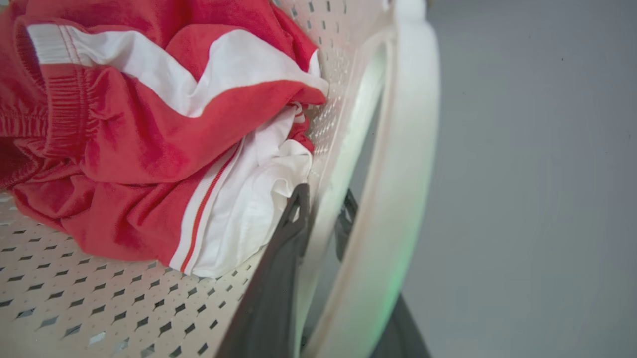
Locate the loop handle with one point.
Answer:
(403, 174)

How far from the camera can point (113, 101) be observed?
145 mm
